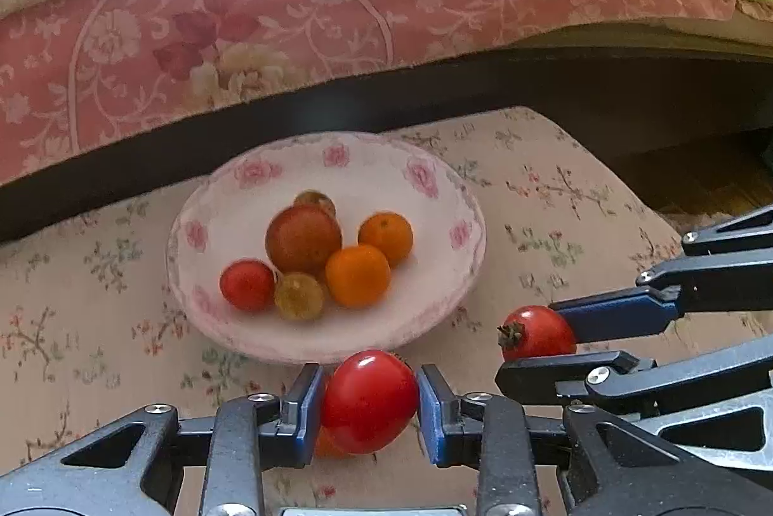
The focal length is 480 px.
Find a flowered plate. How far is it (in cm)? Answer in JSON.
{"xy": [369, 174], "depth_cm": 31.8}
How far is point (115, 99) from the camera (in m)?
0.289
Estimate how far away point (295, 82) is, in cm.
32.8
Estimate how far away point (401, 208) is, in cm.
30.4
